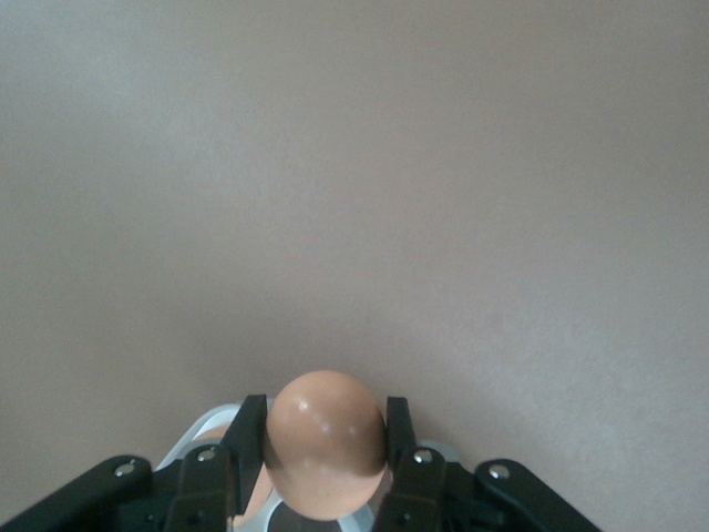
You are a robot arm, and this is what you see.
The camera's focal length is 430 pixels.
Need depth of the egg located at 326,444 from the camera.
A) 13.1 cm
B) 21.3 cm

A) 13.1 cm

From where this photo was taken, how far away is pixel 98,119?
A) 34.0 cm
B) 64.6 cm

A) 34.0 cm

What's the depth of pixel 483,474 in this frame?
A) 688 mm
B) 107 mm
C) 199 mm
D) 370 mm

B) 107 mm

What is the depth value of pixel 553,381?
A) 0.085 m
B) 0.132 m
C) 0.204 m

C) 0.204 m

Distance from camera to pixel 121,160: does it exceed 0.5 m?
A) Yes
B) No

B) No

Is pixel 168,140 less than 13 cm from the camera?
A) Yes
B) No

B) No

